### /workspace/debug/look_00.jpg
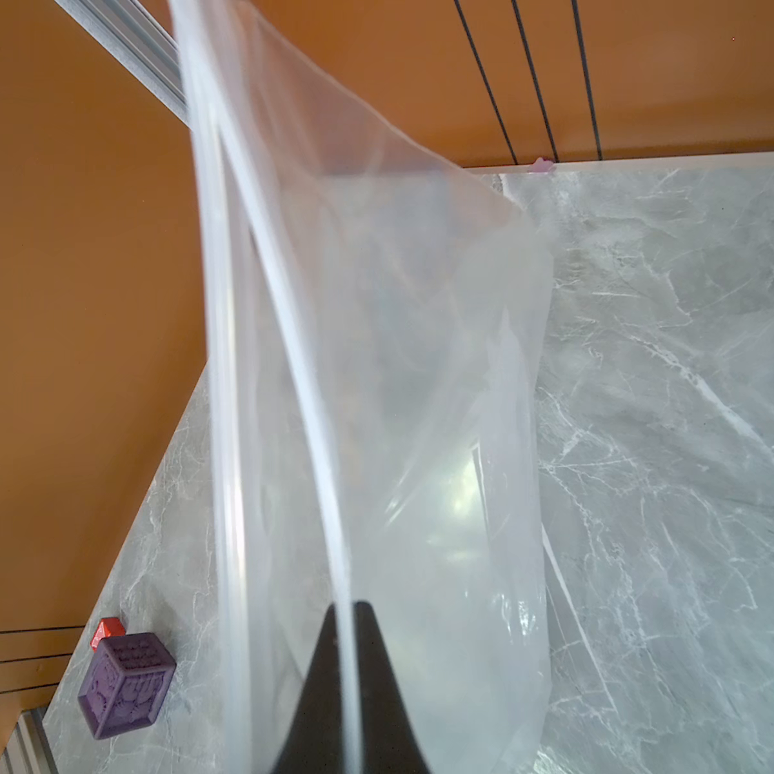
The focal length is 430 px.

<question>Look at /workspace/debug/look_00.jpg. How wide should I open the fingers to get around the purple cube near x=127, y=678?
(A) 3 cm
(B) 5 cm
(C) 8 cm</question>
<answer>(C) 8 cm</answer>
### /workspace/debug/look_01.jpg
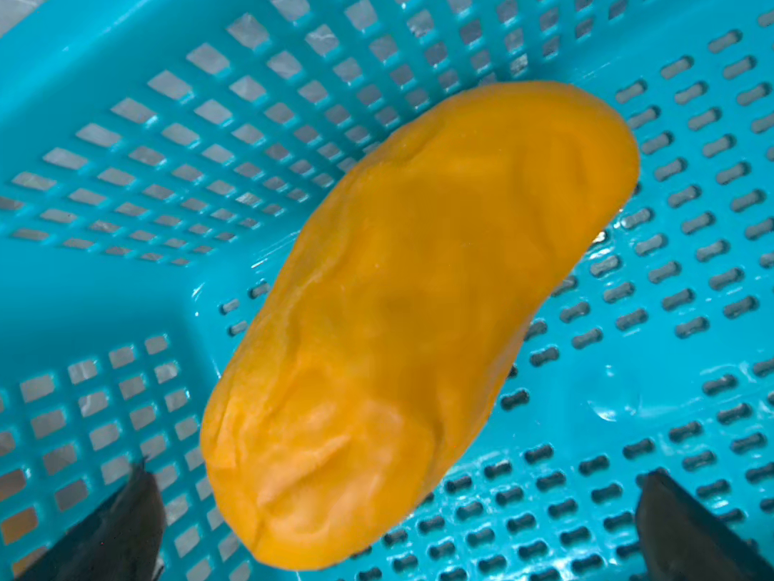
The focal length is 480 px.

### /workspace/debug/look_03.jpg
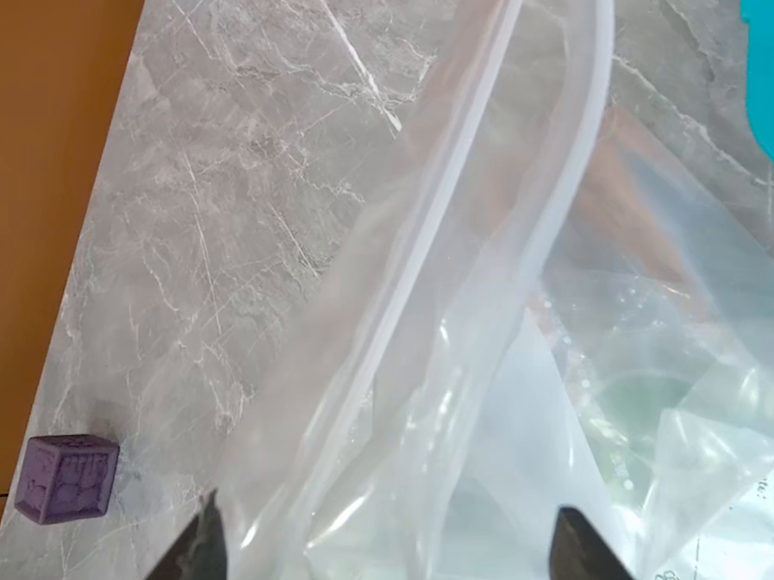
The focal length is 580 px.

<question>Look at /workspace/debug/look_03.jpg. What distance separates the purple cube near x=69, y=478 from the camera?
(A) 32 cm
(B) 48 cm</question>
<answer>(B) 48 cm</answer>
